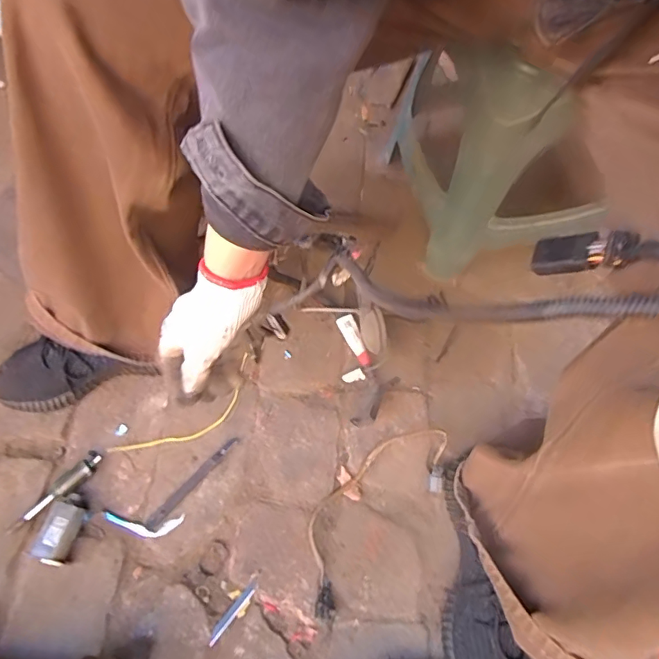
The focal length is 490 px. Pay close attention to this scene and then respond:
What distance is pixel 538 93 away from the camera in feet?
1.607

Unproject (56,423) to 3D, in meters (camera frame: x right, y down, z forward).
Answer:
(-0.355, 0.122, 0.646)

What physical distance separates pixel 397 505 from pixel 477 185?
1.347 feet

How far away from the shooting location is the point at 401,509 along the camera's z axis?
619 millimetres

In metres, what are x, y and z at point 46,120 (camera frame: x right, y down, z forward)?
(-0.233, -0.172, 0.401)

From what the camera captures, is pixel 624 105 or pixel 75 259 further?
pixel 75 259

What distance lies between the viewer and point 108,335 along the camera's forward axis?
56.8 centimetres

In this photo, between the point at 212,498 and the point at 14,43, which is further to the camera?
the point at 212,498

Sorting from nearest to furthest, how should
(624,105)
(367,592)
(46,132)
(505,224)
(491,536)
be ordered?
(624,105), (46,132), (491,536), (367,592), (505,224)

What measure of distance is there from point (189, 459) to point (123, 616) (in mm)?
179

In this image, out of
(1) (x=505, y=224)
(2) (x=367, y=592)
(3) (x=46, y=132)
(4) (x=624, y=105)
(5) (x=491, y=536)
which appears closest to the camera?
(4) (x=624, y=105)

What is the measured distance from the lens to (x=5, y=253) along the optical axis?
2.332 ft

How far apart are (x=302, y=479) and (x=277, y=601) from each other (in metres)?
0.137

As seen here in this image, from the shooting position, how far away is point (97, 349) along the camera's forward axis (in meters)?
0.573

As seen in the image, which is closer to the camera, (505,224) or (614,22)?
(614,22)

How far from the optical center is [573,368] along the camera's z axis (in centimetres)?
36.6

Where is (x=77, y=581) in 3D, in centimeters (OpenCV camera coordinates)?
(-29.0, 28.9, 57.5)

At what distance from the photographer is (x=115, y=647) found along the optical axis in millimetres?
549

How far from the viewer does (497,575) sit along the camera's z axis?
449 millimetres

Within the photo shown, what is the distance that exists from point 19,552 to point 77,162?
453 millimetres

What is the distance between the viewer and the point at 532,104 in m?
0.496

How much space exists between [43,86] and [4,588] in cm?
53.8

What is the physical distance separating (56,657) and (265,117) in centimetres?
59.9
